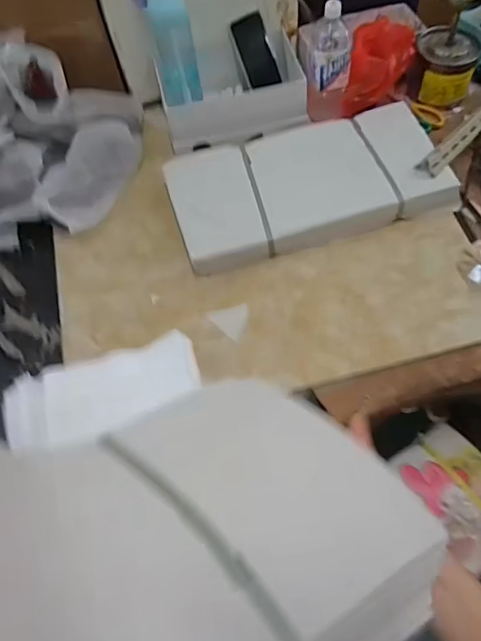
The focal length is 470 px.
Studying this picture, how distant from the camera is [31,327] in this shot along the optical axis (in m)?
0.944

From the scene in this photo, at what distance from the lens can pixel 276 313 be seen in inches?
34.00

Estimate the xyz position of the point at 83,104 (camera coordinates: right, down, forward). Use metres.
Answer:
(-0.333, -0.458, 1.076)

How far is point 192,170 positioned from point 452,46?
63.7 centimetres

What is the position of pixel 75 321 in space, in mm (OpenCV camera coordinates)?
(-307, 6, 903)

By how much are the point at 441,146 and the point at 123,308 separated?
706mm

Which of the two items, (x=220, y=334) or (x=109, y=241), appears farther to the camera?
(x=109, y=241)

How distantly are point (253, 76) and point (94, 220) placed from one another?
1.671ft

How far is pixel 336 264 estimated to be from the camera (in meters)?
0.926

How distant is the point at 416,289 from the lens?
870mm

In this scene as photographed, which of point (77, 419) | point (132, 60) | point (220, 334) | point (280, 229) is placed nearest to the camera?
point (77, 419)

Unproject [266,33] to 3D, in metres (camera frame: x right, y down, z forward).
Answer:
(0.060, -0.615, 1.068)

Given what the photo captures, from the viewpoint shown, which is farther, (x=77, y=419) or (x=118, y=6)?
(x=118, y=6)

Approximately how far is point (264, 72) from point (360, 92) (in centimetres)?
24.0

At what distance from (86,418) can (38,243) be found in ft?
1.502

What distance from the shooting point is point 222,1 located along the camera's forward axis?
1007mm

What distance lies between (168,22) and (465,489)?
1095 mm

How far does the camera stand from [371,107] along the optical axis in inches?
41.93

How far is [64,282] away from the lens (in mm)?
940

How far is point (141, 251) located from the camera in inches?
37.47

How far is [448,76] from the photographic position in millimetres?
1064

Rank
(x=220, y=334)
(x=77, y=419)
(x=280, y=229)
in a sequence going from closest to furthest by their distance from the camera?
(x=77, y=419) → (x=220, y=334) → (x=280, y=229)

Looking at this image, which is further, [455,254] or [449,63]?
[449,63]
